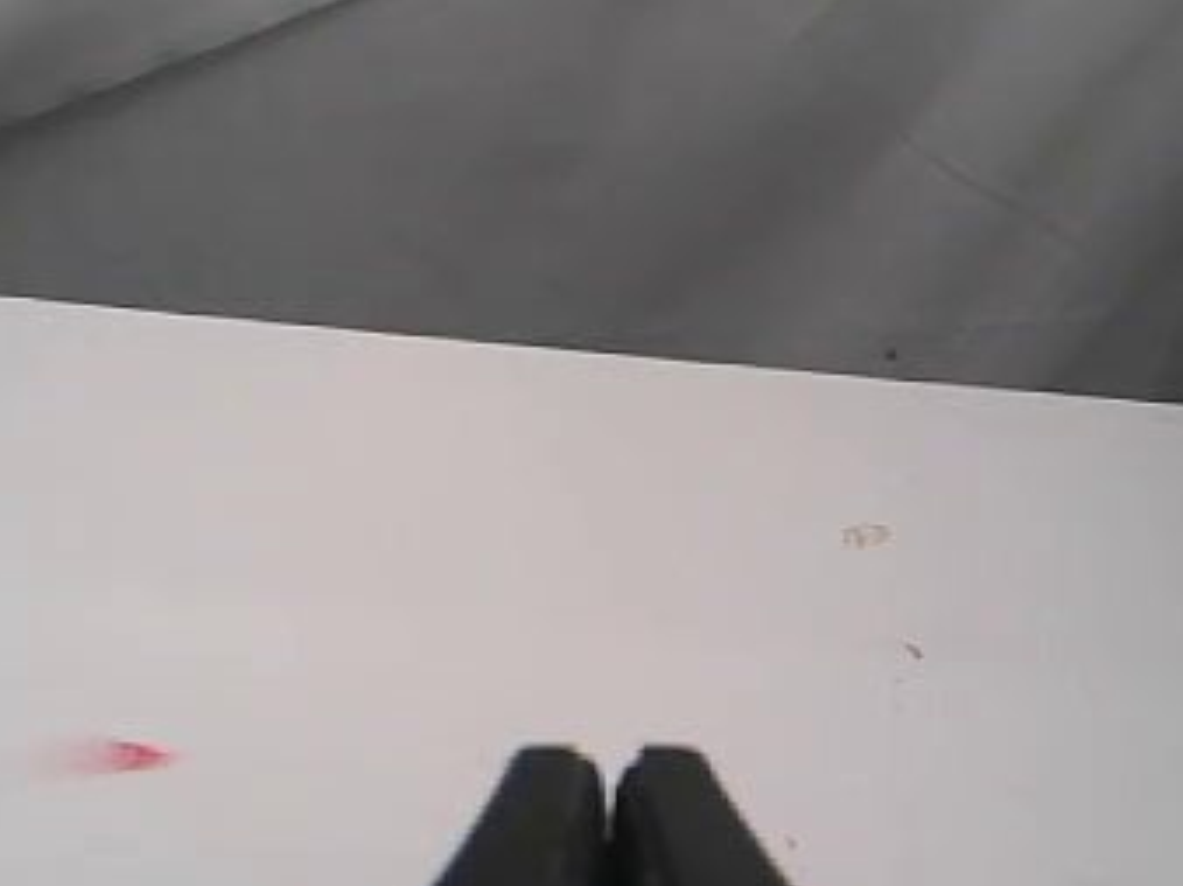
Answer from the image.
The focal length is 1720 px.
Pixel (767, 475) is 0.0 cm above the tabletop.
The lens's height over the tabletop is 27.9 cm.
